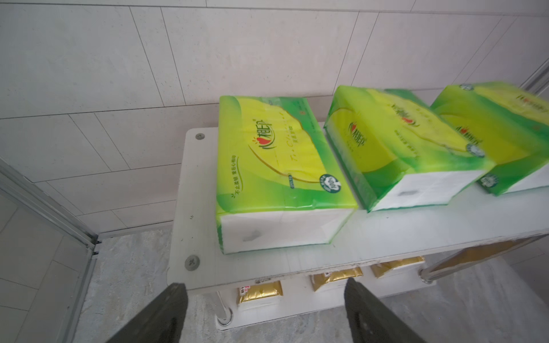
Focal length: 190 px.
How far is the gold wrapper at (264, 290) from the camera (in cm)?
32.3
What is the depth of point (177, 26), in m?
0.266
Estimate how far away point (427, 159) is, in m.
0.155
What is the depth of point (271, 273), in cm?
15.8
